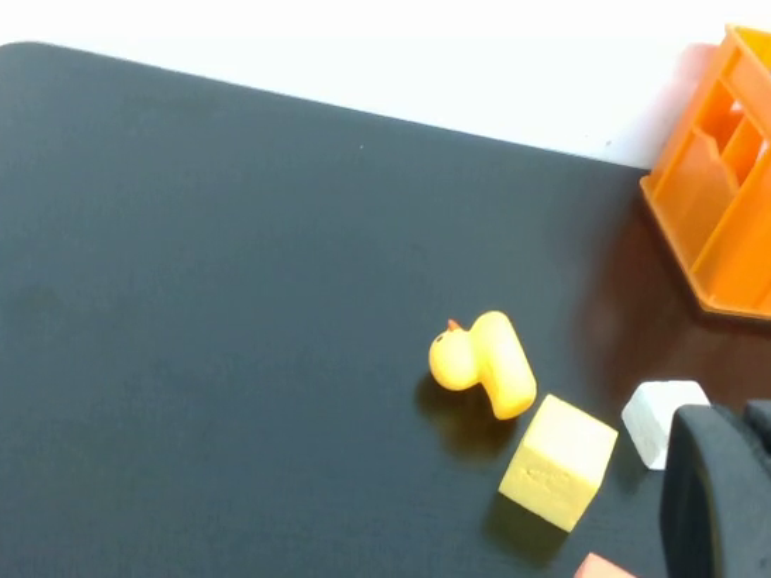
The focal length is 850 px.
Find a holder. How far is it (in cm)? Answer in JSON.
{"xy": [761, 226], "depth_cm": 49.7}
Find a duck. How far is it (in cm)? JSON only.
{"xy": [482, 361], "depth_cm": 41.2}
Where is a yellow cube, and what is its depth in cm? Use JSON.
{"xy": [561, 458], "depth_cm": 36.9}
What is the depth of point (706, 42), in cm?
60.7
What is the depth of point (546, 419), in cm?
38.5
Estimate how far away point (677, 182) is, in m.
0.593
